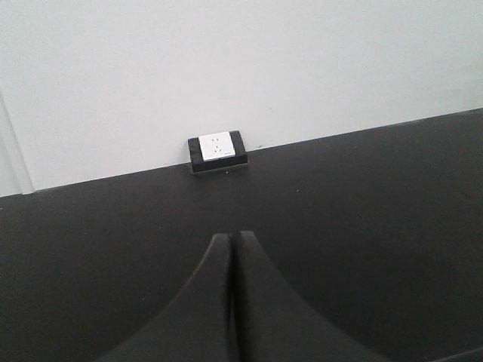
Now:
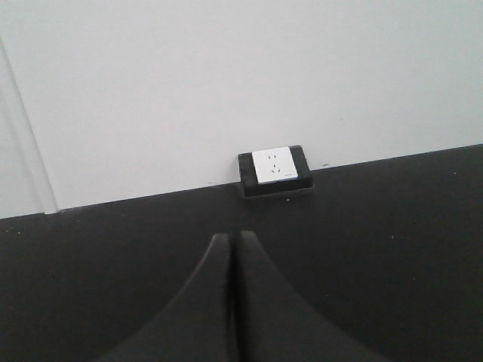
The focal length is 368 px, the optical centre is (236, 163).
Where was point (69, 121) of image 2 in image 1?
[43, 114]
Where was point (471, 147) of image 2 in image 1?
[373, 129]
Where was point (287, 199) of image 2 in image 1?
[227, 171]
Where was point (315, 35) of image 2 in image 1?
[244, 41]
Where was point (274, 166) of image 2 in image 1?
[216, 147]
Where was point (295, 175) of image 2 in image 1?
[233, 153]
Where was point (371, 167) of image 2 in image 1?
[295, 146]
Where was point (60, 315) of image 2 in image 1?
[45, 255]
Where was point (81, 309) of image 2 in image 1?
[61, 250]
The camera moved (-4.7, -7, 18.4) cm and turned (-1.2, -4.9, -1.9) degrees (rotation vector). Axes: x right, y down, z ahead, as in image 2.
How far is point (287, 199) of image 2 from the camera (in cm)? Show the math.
Match in image 1: (227, 171)
Lens distortion: small
Corrected for the turn = (227, 171) rotated by (1.2, 4.9, 1.9) degrees = (258, 164)
Disparity in y = 164 − 199 = -35 px
Pixels from centre = 164 − 163 = 1 px
Depth = (focal length × move down − pixels from centre × move ahead) / disparity = (368 × (-7) − 1 × 18.4) / (-35) = (-2576 − 18.4) / (-35) = -2594.4 / (-35) = 74.1 cm
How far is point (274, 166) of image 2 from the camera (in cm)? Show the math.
Match in image 1: (216, 147)
Lens distortion: small
Corrected for the turn = (216, 147) rotated by (1.2, 4.9, 1.9) degrees = (248, 139)
Disparity in y = 139 − 166 = -27 px
Pixels from centre = 139 − 163 = -24 px
Depth = (focal length × move down − pixels from centre × move ahead) / disparity = (368 × (-7) − (-24) × 18.4) / (-27) = (-2576 − (-441.6)) / (-27) = -2134.4 / (-27) = 79.1 cm
